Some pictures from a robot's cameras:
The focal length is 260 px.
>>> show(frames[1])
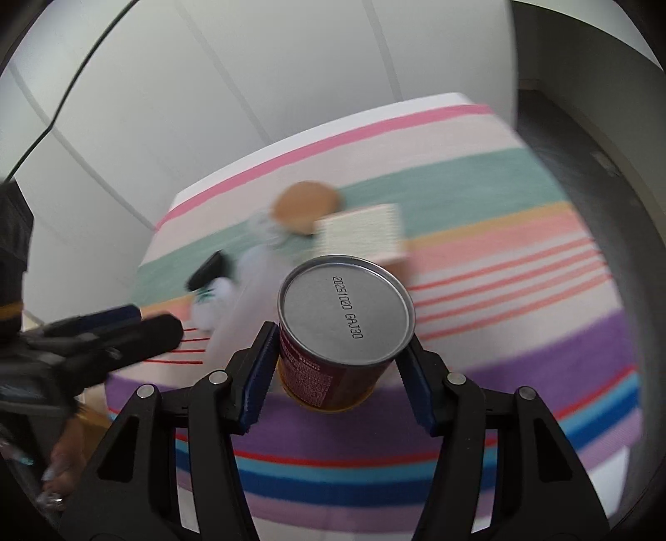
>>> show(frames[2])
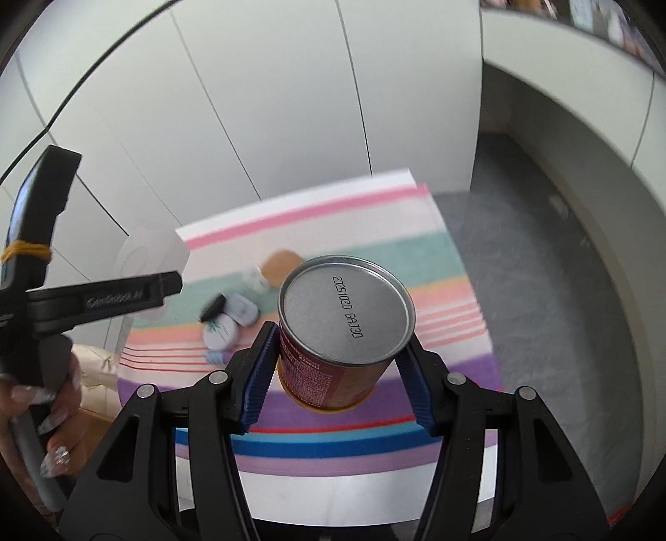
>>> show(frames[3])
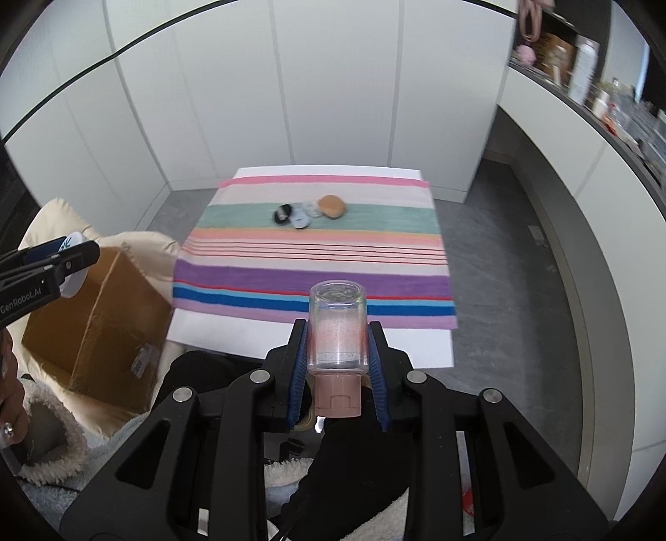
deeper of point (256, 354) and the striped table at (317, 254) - the striped table at (317, 254)
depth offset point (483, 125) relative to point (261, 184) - 195 mm
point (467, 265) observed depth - 1044 mm
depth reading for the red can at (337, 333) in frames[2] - 90 mm
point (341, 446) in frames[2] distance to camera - 236 mm
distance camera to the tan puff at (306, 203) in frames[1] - 235 mm
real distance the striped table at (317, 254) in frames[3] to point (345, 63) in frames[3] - 794 mm
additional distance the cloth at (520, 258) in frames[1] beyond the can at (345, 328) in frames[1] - 68 mm
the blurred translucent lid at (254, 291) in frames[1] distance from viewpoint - 228 mm
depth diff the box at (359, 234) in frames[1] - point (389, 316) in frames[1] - 64 mm
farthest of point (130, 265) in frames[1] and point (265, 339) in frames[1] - point (130, 265) in frames[1]
